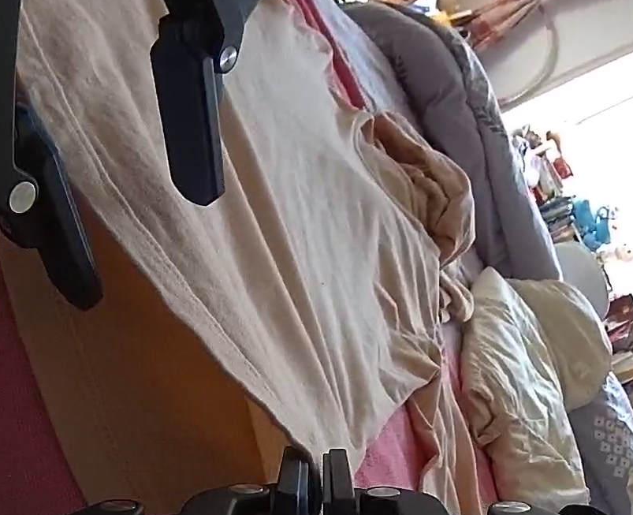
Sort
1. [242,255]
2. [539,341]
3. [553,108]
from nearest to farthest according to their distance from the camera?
1. [242,255]
2. [539,341]
3. [553,108]

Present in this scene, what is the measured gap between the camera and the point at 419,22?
131.4 centimetres

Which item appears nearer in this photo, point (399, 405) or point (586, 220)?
point (399, 405)

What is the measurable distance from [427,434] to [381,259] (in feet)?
0.505

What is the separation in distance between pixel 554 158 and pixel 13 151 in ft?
10.903

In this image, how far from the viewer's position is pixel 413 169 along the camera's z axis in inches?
26.20

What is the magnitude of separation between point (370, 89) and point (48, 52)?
2.637 ft

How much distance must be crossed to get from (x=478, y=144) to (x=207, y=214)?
1.081 m

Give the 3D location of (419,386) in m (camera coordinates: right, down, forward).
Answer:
(0.076, 0.094, 0.421)

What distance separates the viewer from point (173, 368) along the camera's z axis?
162 millimetres

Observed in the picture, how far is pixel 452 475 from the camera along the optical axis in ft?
1.506

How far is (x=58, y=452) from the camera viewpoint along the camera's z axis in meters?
0.155

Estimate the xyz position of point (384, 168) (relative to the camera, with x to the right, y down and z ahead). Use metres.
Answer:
(0.070, -0.094, 0.612)

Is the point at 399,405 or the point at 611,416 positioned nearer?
the point at 399,405

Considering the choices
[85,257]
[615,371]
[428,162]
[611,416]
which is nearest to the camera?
[85,257]

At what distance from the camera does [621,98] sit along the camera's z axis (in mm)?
3048

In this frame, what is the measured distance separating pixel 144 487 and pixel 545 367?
858mm

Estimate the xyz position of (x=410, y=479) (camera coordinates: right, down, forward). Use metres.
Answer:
(0.061, 0.144, 0.362)

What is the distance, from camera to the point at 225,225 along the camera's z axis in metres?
0.266

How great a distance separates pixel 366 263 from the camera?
0.463 m

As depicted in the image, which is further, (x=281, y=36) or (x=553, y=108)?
(x=553, y=108)

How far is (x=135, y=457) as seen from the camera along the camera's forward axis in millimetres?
161

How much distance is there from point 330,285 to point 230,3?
0.792ft
